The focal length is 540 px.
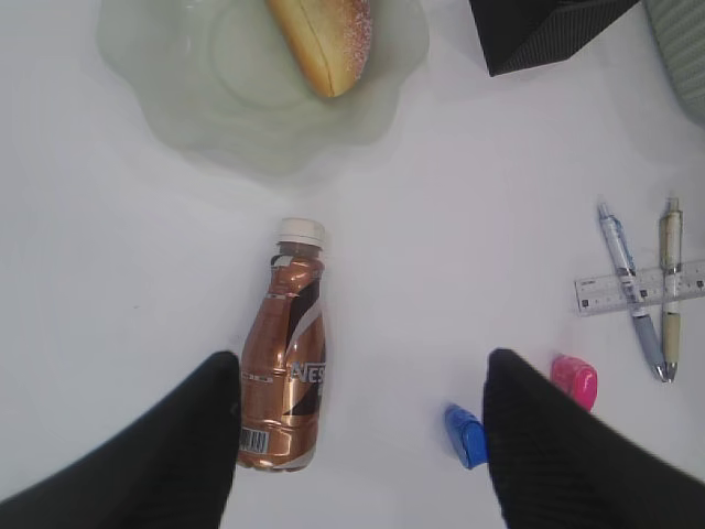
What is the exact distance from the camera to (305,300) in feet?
1.188

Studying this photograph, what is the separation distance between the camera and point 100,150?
1.312ft

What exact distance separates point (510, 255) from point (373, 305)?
0.383 feet

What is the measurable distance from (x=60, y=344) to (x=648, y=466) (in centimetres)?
39.7

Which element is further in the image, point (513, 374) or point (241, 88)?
point (241, 88)

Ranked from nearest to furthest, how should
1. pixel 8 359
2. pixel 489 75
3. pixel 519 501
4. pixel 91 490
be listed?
pixel 91 490
pixel 519 501
pixel 8 359
pixel 489 75

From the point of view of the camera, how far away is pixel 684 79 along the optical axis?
44.2 centimetres

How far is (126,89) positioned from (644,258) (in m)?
0.427

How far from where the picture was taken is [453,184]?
430mm

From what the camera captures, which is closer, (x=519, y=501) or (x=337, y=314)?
(x=519, y=501)

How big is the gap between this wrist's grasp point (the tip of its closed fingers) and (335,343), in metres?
0.290

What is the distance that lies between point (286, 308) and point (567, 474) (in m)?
0.289

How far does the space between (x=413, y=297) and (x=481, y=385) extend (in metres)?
0.086

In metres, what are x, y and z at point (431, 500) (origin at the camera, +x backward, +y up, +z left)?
(-0.407, -0.189, -0.058)

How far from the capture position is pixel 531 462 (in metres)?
0.093

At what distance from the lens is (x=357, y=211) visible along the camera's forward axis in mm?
419

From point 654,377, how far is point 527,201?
0.570 feet

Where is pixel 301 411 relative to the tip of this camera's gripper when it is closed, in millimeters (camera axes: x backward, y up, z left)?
(-227, -74, 35)

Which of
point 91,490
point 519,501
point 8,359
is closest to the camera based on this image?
point 91,490

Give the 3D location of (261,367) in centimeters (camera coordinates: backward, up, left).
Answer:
(-34.8, -7.8, 5.9)

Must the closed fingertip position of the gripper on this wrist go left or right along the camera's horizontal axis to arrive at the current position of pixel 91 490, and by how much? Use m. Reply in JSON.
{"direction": "left", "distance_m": 0.035}

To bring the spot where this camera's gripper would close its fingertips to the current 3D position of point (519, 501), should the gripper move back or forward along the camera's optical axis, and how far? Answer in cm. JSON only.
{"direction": "back", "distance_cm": 2.2}

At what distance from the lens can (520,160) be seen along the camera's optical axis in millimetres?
439

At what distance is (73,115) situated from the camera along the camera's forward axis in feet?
1.311

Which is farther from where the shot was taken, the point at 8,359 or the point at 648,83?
the point at 648,83

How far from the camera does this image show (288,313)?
35.6cm

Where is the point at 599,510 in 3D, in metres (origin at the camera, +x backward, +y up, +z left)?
(-0.068, -0.033, -0.031)
